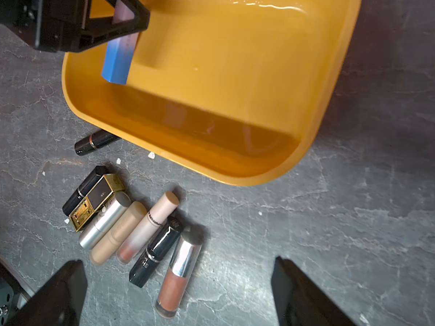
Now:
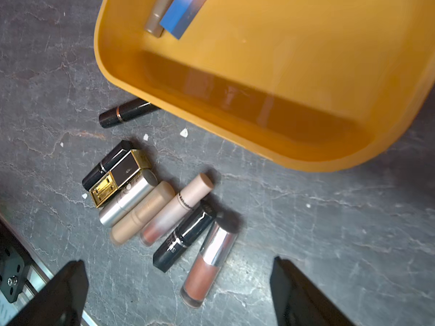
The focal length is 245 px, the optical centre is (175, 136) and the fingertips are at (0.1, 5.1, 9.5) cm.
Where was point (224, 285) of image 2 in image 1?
[195, 294]
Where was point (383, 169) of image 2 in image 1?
[318, 175]
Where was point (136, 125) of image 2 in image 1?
[109, 151]
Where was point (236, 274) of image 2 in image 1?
[204, 283]
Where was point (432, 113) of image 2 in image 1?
[352, 124]
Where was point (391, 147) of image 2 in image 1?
[321, 155]
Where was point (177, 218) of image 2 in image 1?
[149, 235]
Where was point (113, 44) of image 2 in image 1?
[80, 80]
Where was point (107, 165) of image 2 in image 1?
[83, 190]
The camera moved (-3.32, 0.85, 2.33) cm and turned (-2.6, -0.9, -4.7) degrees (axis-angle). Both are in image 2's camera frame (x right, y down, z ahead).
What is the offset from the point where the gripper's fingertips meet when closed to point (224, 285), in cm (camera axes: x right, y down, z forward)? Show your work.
In image 1: (195, 294)
Lens distortion: small
Without the rotation = (195, 294) rotated by (2.6, 0.9, 4.7) degrees = (186, 280)
Shift in x = 186 - 224 = -38 px
Pixels from centre = 186 - 175 = 11 px
Depth = (focal length * move right - pixels from centre * move ahead) / shift = (245 * (-3.32) - 11 * 2.33) / (-38) = (-813.4 - 25.63) / (-38) = -839.03 / (-38) = 22.1 cm
Right of the camera ~ 4.4 cm
Down from the camera ~ 12.6 cm
Offset = (right, down, depth) - fingertips = (4.4, 12.6, 22.1) - (0.1, 5.1, 9.5) = (4.3, 7.5, 12.6) cm
If I closed now, would that point be between the fingertips? no
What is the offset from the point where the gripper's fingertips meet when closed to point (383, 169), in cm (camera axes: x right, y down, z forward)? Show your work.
In image 1: (318, 175)
Lens distortion: small
Without the rotation = (318, 175) rotated by (2.6, 0.9, 4.7) degrees = (319, 176)
Shift in x = 319 - 383 = -64 px
Pixels from centre = 319 - 175 = 144 px
Depth = (focal length * move right - pixels from centre * move ahead) / shift = (245 * (-3.32) - 144 * 2.33) / (-64) = (-813.4 - 335.52) / (-64) = -1148.92 / (-64) = 18.0 cm
Right of the camera ~ 15.4 cm
Down from the camera ~ 2.3 cm
Offset = (right, down, depth) - fingertips = (15.4, 2.3, 18.0) - (0.1, 5.1, 9.5) = (15.3, -2.8, 8.5) cm
If I closed now, would that point be between the fingertips? no
